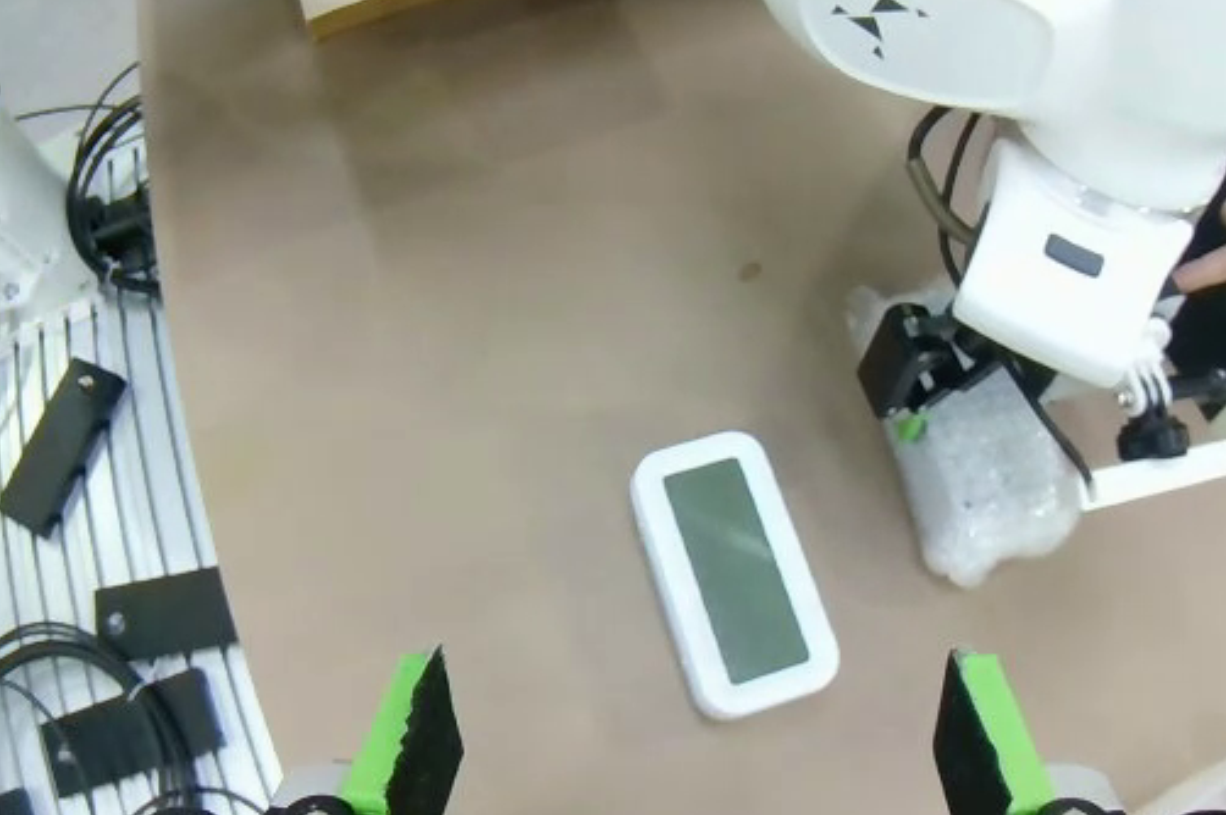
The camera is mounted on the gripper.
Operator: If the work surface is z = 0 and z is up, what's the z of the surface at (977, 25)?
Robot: 0.309 m
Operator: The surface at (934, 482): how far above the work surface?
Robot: 0.041 m
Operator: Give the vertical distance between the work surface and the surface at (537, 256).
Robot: 0.000 m
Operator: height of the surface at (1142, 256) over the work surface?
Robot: 0.242 m
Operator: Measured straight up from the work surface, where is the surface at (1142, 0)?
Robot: 0.331 m
